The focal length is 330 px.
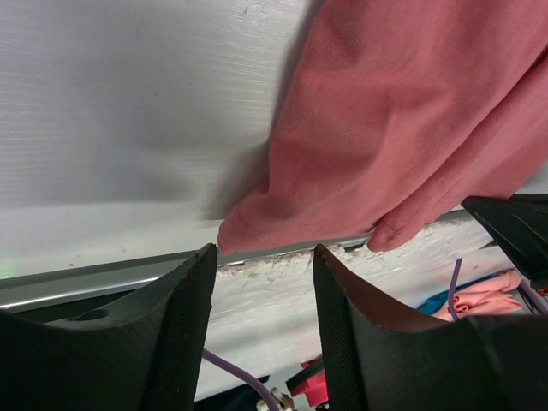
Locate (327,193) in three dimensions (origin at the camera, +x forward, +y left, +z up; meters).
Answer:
(0.139, -0.020, 0.006)

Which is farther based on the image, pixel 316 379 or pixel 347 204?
pixel 316 379

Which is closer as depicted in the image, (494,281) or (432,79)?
(432,79)

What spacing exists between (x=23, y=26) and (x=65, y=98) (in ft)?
0.069

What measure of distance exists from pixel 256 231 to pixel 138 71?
0.081 meters

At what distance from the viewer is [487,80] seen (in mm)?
121

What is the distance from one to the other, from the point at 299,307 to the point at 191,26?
1.106ft

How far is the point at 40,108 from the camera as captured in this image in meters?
0.098

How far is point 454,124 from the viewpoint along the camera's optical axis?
0.134 metres

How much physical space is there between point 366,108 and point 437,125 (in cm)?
3.5

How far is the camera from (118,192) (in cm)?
13.8

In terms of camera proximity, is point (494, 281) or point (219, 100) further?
point (494, 281)

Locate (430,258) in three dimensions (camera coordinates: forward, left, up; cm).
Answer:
(39.7, -18.0, -6.0)

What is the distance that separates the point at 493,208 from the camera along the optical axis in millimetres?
270

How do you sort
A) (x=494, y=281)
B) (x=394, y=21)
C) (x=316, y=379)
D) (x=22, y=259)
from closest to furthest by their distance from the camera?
(x=394, y=21) < (x=22, y=259) < (x=494, y=281) < (x=316, y=379)

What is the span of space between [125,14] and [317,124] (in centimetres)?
7.1

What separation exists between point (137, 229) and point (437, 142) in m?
0.143

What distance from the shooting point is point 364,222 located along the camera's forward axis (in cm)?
18.5

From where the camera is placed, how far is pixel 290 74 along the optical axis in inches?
4.68

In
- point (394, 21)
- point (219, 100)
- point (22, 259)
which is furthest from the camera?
point (22, 259)

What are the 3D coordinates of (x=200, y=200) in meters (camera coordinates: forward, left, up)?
(0.162, 0.038, 0.004)

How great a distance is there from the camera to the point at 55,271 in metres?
0.167

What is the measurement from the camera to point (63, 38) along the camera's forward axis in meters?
0.086
